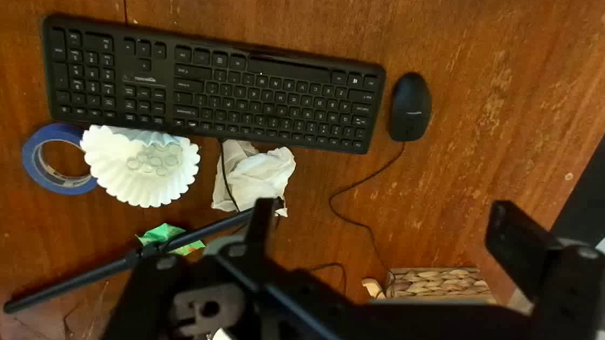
How far is it from the mouse @ (409, 106) over to pixel (170, 153) in m? Digits only.
Answer: 0.356
How far is it from the keyboard @ (214, 85) over to the crumpled tissue @ (258, 175) in m? Digits only.
Answer: 0.158
How far is it from pixel (76, 271) over to the table @ (443, 206) in m? Digits only.
Answer: 0.681
How far is it from pixel (563, 315) over to pixel (582, 279) in m? Digits only.
Answer: 0.019
